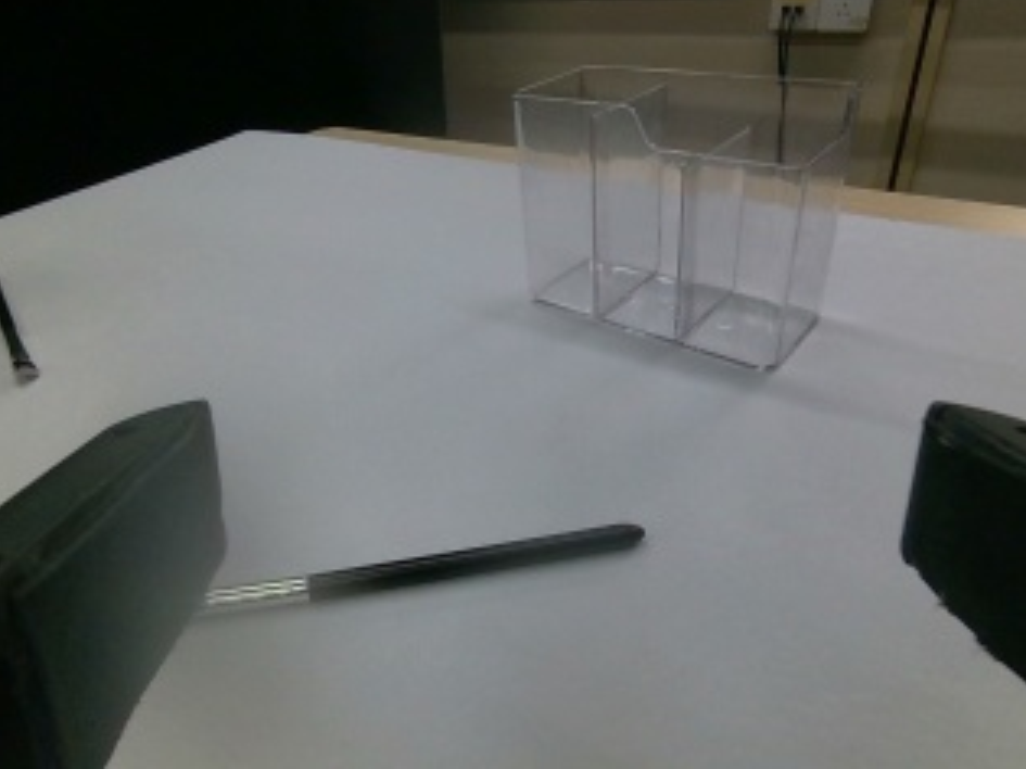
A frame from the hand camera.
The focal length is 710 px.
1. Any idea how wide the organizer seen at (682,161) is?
5.1 inches
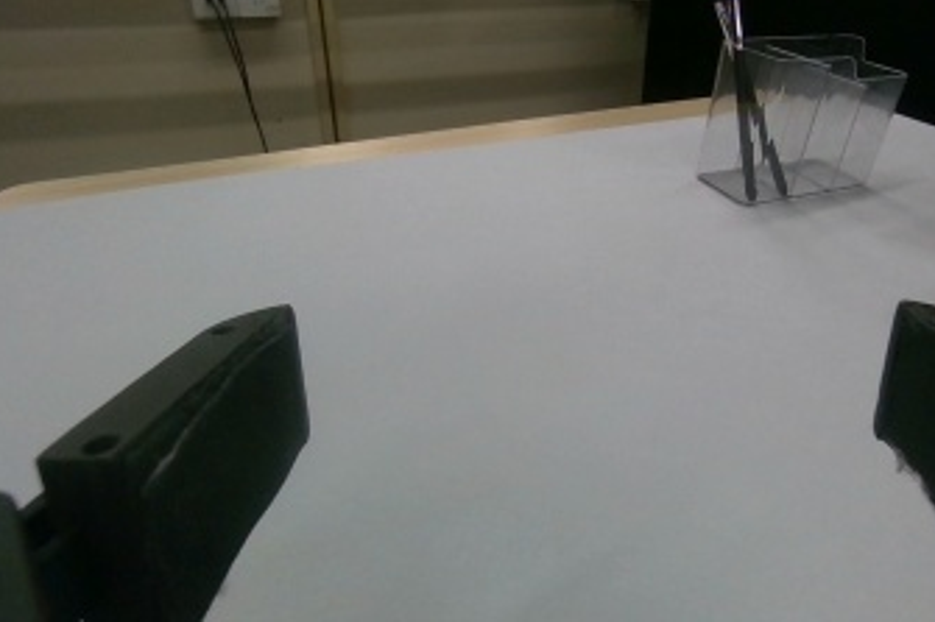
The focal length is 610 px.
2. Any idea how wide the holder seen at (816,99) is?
5.2 inches
